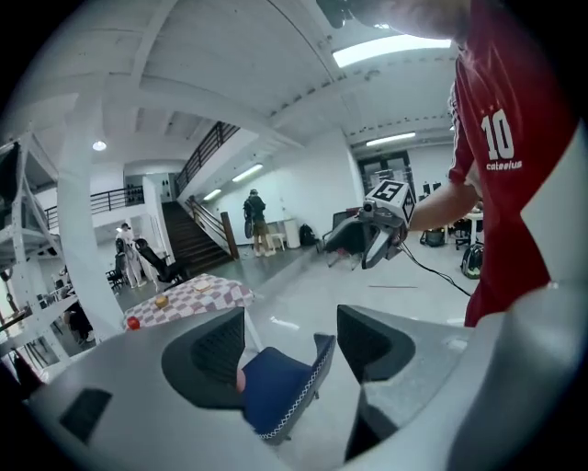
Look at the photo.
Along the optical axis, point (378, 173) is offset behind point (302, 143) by 1.41 meters.
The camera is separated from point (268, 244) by 3.22 meters.
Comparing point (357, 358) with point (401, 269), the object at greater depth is point (401, 269).
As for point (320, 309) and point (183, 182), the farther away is point (183, 182).
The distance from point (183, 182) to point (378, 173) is 7.19 meters.
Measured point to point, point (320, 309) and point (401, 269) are 1.37 meters apart.
